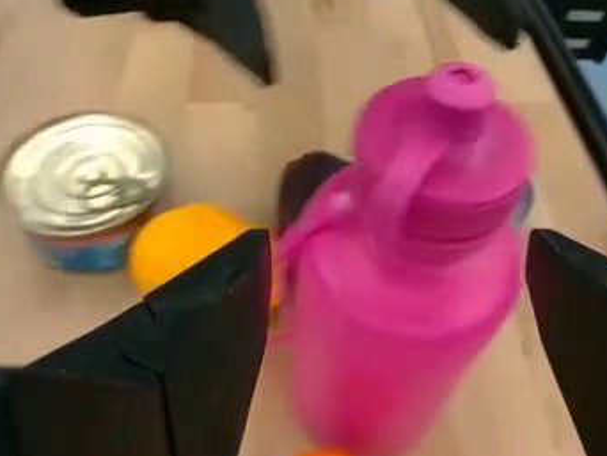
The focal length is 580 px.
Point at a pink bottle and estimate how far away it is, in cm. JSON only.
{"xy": [400, 245], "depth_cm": 15.4}
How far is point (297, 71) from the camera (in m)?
0.46
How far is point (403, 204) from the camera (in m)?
0.14
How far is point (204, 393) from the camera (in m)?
0.07
